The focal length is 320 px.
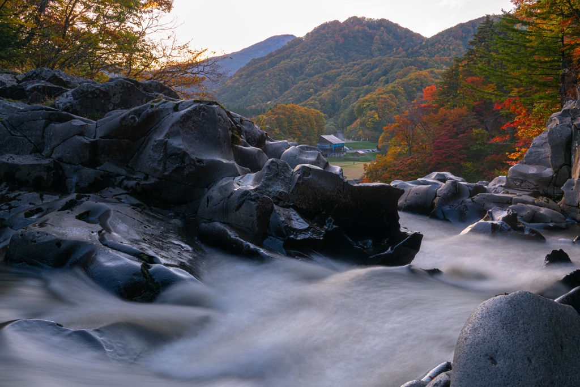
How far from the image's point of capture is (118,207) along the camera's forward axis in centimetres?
669

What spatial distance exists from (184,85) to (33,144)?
510 inches

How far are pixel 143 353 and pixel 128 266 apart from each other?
159 centimetres

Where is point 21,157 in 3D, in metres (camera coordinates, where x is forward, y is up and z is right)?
(7.37, 0.83, -6.16)

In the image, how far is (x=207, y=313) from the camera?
15.3 ft

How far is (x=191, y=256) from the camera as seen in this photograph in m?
6.12

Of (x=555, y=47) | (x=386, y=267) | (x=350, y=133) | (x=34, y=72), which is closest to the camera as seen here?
(x=386, y=267)

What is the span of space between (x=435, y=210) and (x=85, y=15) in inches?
723

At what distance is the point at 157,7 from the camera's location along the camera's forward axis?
62.0 ft

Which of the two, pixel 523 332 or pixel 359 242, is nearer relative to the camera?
pixel 523 332

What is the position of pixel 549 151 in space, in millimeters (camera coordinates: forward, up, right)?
(13984, 1827, 11320)

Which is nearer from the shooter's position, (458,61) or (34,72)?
(34,72)

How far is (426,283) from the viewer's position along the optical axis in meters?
6.04

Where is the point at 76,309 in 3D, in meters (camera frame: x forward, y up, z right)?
(4.00, -1.44, -2.66)

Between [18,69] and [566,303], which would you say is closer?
[566,303]

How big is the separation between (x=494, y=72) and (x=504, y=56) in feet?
3.60

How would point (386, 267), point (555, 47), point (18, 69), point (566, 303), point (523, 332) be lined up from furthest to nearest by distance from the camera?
1. point (555, 47)
2. point (18, 69)
3. point (386, 267)
4. point (566, 303)
5. point (523, 332)

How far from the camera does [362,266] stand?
23.1 ft

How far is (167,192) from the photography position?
25.8ft

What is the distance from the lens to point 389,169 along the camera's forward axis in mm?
28891

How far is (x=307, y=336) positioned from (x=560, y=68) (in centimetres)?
2139

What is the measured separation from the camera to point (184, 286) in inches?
193

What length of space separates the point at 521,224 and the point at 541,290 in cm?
655
